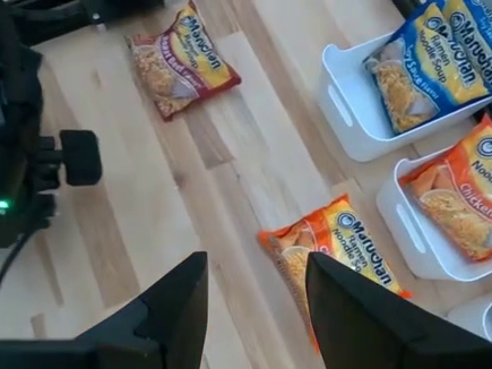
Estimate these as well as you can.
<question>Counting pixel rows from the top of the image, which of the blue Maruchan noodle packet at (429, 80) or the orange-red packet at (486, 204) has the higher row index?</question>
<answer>The orange-red packet</answer>
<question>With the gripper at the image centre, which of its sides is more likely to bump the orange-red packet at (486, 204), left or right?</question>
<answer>Right</answer>
